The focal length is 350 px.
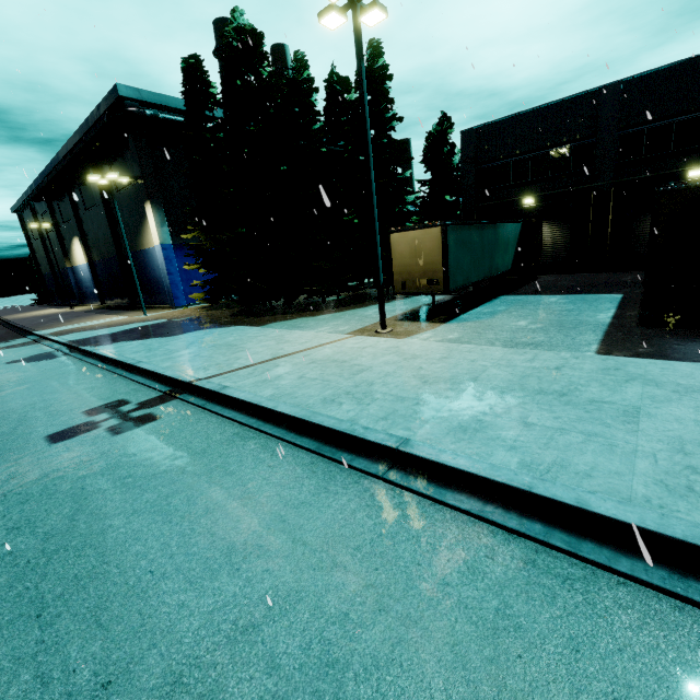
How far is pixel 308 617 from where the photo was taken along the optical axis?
3.07 metres

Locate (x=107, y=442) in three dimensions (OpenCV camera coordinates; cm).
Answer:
(-473, 181, 684)

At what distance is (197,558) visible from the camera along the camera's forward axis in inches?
151

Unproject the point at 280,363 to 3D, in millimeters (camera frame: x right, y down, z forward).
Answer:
(-1939, 382, 9773)

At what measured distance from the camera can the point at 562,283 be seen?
1902 cm

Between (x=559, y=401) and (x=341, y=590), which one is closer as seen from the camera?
(x=341, y=590)

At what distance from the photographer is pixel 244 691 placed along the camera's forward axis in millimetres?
2590

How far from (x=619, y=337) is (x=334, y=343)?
25.8 feet

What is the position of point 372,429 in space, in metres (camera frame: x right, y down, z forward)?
(0.36, 1.26, 5.57)

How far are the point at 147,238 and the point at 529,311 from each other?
30620 mm

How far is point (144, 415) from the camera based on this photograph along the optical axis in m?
7.97

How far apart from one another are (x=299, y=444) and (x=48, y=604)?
332 centimetres

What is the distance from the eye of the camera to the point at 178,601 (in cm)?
337

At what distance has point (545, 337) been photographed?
9.93 m

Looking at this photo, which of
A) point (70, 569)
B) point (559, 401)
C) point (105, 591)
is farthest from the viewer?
point (559, 401)

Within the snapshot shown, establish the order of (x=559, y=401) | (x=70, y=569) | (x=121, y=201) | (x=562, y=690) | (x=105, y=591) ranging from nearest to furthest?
(x=562, y=690), (x=105, y=591), (x=70, y=569), (x=559, y=401), (x=121, y=201)

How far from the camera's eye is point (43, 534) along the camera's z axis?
449cm

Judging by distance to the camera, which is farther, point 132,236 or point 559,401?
point 132,236

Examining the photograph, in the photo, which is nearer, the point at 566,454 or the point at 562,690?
the point at 562,690

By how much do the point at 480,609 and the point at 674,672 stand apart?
4.13 ft

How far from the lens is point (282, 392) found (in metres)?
7.65

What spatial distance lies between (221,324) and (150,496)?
14673 mm

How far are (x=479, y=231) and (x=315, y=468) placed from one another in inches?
497
